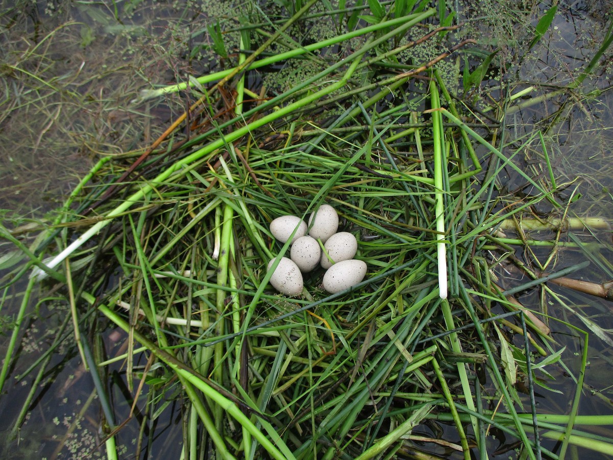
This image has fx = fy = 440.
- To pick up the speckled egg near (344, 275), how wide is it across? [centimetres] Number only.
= 2.8
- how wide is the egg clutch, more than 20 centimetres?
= Nope
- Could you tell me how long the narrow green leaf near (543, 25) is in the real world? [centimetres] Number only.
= 6.2
